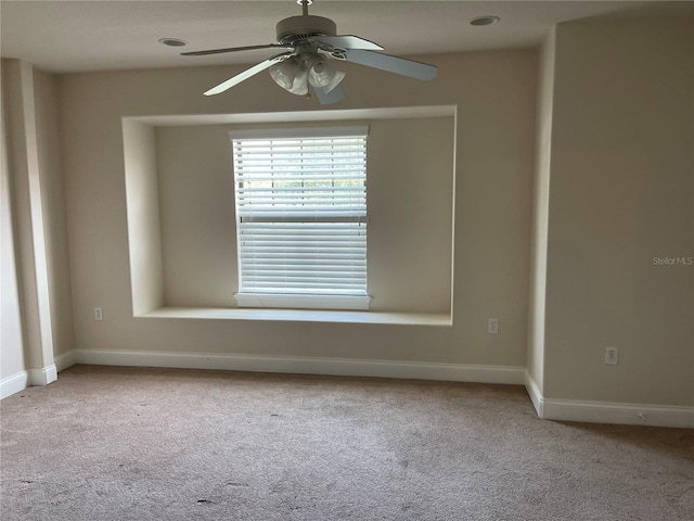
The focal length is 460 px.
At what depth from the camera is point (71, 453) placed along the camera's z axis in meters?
2.68

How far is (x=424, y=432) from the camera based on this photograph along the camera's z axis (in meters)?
2.89

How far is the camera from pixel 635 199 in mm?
2840

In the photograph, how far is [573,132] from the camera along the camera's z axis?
9.43 feet

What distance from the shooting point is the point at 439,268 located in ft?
13.3

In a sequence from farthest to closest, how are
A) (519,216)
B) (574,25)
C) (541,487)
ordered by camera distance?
(519,216)
(574,25)
(541,487)

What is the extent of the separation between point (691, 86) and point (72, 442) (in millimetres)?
4302

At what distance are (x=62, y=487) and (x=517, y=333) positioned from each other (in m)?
3.11

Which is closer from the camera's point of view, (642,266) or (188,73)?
(642,266)

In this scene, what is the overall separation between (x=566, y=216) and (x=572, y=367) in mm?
999

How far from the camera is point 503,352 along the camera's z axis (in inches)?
142

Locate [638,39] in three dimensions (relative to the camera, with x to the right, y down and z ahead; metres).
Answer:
(1.76, -1.33, 2.76)

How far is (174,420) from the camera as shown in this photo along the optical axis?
307 cm

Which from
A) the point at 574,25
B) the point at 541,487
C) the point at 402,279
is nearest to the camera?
the point at 541,487

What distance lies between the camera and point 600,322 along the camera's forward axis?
296cm

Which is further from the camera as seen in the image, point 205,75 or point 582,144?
point 205,75

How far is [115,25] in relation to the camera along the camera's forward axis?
9.06ft

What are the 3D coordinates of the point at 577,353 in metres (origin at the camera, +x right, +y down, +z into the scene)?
(1.52, 0.61, 3.02)

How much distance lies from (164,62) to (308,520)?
10.9ft

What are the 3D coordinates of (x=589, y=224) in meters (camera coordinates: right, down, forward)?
(1.54, -0.23, 2.91)

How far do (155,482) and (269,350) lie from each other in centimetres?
164

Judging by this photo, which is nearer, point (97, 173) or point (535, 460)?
point (535, 460)

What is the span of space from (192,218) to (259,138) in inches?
39.5
